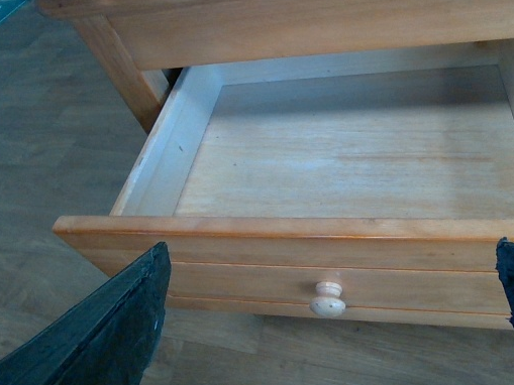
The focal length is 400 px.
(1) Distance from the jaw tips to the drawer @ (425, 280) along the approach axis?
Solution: Looks like 0.108 m.
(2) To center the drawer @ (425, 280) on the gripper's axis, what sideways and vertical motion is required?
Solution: The gripper should go 0.076 m right and 0.123 m down.
